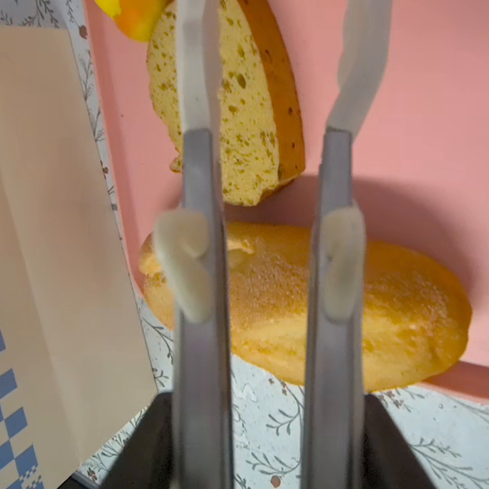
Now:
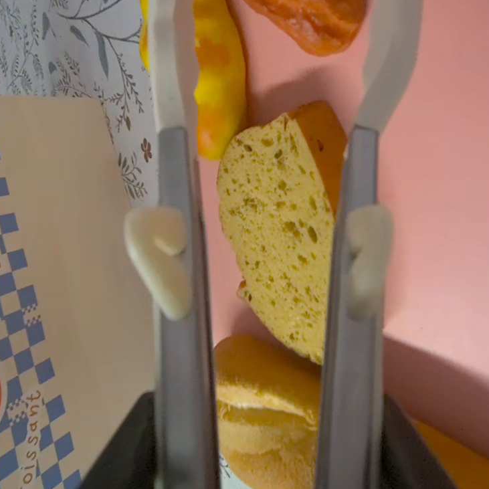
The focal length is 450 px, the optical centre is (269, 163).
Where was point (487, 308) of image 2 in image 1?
[388, 118]
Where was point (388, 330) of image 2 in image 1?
[310, 169]
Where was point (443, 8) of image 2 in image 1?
out of view
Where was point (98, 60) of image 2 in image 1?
out of view
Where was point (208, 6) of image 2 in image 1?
out of view
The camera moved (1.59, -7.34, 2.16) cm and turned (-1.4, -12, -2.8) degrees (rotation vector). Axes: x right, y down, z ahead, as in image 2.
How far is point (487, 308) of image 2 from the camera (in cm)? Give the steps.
Same point in image 1: (388, 118)
Lens distortion: small, but non-square pixels can throw off triangulation
Estimated depth: about 17.3 cm
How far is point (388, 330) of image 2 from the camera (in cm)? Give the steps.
Same point in image 1: (310, 169)
Lens distortion: small, but non-square pixels can throw off triangulation
Estimated depth: about 21.0 cm
